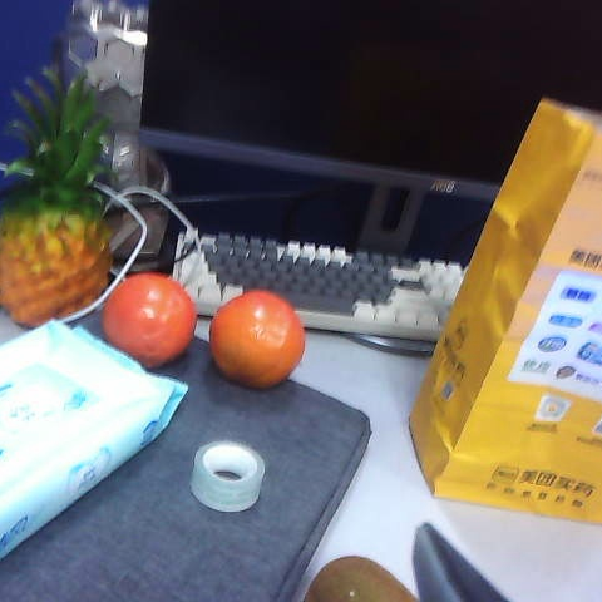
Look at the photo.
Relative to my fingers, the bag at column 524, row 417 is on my right.
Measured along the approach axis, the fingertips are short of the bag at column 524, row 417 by 0.242 metres.
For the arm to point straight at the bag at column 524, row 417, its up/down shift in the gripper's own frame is 0.179 metres down.
